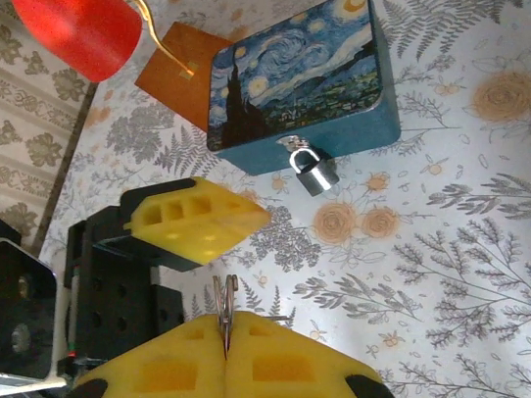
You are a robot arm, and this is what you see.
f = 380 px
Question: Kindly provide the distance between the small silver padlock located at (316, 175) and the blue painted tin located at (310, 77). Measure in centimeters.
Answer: 9.1 centimeters

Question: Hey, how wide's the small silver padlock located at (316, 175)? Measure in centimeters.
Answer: 2.9 centimeters

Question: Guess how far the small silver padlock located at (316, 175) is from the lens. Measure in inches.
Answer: 14.3 inches

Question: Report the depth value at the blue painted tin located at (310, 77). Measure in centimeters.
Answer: 34.2 centimeters

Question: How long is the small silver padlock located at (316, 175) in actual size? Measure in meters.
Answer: 0.049 meters

